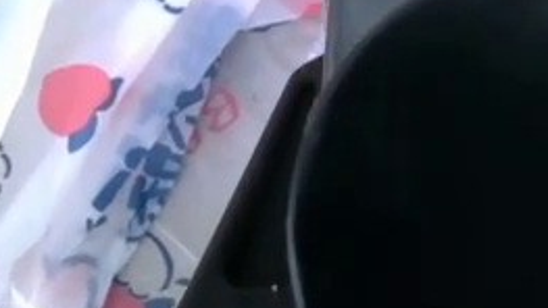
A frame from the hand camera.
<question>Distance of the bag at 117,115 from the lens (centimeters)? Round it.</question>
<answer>25 cm</answer>
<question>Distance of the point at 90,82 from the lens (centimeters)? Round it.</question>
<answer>24 cm</answer>
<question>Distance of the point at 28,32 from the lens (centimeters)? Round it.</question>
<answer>21 cm</answer>
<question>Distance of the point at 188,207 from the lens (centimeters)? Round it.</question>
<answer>27 cm</answer>
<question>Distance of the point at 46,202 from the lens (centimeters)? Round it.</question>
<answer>25 cm</answer>
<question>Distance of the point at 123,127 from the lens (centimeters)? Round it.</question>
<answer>25 cm</answer>
